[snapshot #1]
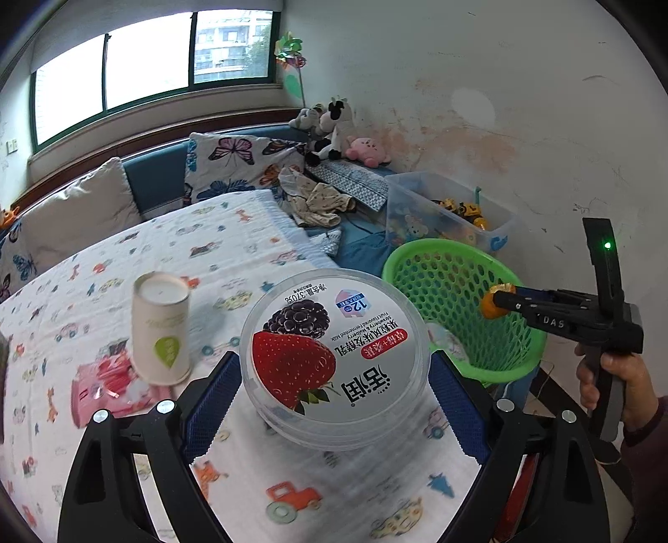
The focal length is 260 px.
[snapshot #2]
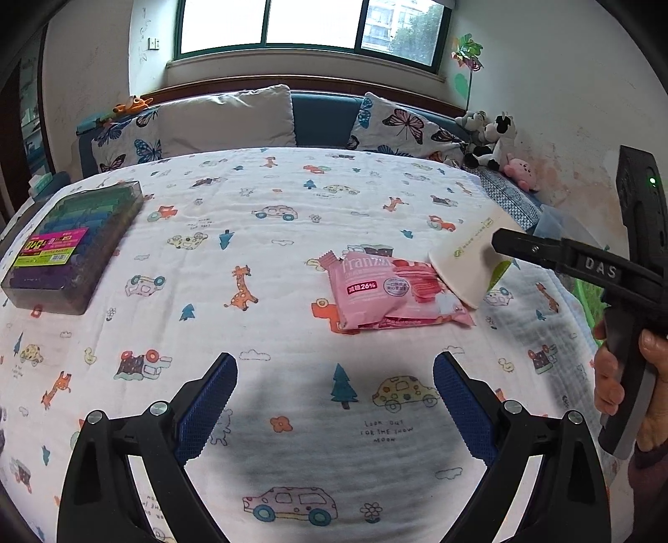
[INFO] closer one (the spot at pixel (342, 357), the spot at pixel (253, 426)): the spot at pixel (253, 426)
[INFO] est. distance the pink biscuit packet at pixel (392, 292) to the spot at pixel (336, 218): 14.4 centimetres
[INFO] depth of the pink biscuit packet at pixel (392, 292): 18.7 centimetres
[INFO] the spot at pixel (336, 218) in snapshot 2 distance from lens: 29.7 centimetres
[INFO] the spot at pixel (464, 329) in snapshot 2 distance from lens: 20.9 centimetres
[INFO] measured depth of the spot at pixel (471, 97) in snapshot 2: 113.4 centimetres
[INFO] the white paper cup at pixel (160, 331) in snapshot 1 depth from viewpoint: 17.3 centimetres
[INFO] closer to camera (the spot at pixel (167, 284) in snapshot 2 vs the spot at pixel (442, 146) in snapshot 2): the spot at pixel (167, 284) in snapshot 2
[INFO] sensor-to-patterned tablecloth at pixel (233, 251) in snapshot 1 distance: 36.9 centimetres
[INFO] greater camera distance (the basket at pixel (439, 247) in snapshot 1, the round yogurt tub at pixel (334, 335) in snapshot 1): the basket
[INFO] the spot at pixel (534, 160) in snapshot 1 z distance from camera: 59.1 centimetres
